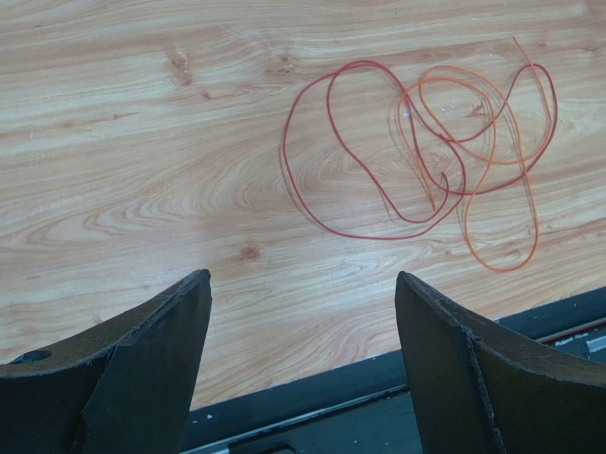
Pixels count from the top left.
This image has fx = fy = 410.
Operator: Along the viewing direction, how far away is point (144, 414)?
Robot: Roughly 0.087 m.
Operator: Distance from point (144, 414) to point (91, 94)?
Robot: Roughly 0.324 m.
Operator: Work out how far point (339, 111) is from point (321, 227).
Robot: Roughly 0.109 m.
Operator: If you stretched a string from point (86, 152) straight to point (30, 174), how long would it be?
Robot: Roughly 0.045 m.
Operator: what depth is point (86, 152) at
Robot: Roughly 0.333 m.
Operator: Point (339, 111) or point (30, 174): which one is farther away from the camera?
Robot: Point (339, 111).
